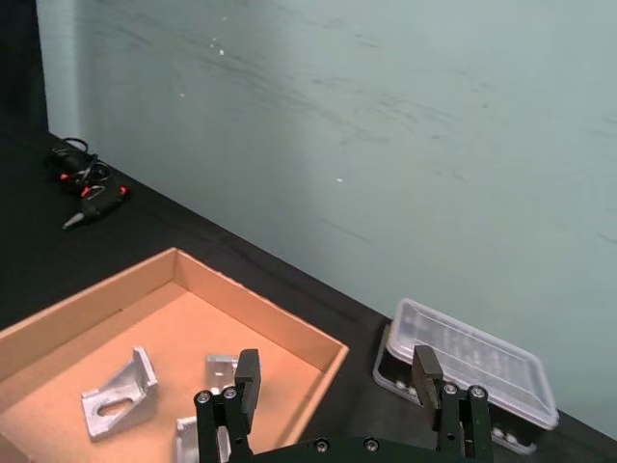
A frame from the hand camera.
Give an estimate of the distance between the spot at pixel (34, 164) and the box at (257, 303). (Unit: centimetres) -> Just about 39.1 centimetres.
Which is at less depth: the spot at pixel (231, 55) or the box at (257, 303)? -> Should be the box at (257, 303).
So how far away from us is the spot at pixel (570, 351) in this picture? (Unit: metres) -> Somewhere near 0.633 metres.
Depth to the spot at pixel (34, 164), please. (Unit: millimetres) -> It's 511 millimetres away.
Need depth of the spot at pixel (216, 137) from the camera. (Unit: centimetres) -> 80.9 centimetres, roughly.
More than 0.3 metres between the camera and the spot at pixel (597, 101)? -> yes
